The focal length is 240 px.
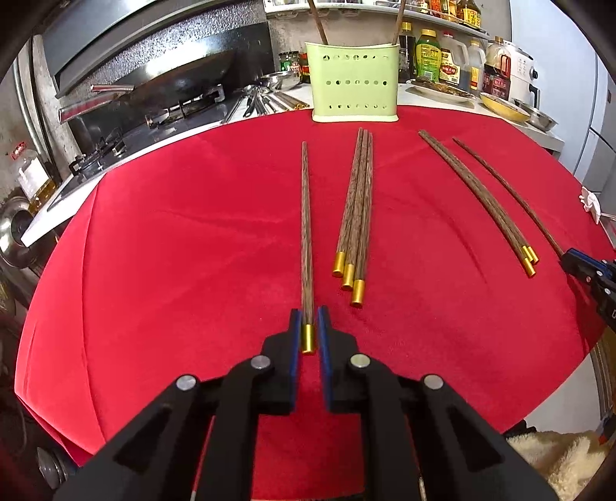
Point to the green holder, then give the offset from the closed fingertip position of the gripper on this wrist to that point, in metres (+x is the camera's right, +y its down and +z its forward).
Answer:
(354, 81), offset (0.070, -0.298, 0.145)

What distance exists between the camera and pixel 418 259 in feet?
0.499

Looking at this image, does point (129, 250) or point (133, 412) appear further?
point (129, 250)

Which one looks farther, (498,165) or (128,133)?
(128,133)

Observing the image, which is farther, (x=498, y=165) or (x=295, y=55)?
(x=295, y=55)

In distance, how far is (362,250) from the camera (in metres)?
0.158

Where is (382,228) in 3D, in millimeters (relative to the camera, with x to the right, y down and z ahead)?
(57, -24, 174)

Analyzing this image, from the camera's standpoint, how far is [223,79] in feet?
1.597

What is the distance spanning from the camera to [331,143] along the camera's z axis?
27.4cm

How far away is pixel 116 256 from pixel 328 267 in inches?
8.57

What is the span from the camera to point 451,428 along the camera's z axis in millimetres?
44

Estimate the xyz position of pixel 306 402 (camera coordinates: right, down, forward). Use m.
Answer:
(0.000, 0.072, 0.105)

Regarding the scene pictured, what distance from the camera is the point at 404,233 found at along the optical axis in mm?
168

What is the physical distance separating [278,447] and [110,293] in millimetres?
192

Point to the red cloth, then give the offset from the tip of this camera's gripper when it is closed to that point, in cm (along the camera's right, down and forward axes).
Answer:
(173,231), offset (-12.8, -6.2, 7.0)

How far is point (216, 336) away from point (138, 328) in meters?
0.071

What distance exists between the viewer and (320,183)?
0.218 meters

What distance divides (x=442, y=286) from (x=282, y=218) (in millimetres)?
132

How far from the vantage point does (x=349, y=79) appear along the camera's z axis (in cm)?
27.4
